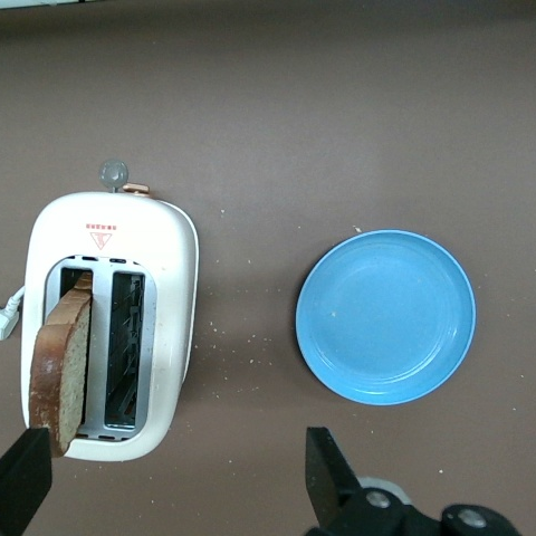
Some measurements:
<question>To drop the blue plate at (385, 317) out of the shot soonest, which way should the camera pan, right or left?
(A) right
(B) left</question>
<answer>B</answer>
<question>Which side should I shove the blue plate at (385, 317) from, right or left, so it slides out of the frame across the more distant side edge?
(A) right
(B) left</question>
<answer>A</answer>
